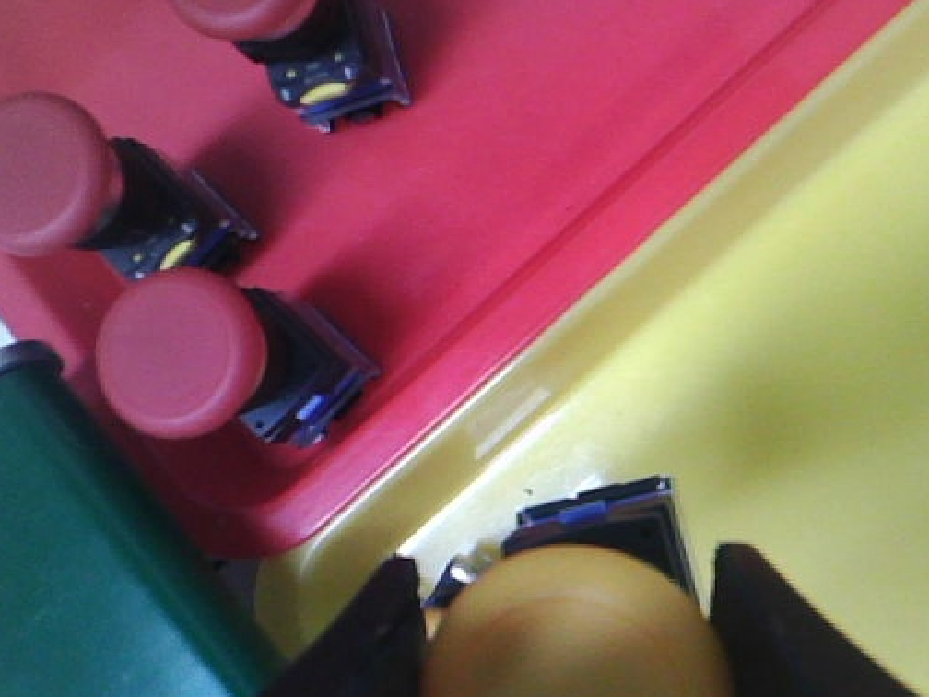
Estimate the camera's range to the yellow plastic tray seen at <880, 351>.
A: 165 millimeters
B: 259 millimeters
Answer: B: 259 millimeters
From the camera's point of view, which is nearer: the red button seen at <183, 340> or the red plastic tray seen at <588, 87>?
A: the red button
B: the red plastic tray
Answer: A: the red button
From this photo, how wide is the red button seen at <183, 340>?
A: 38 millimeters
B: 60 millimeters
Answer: A: 38 millimeters
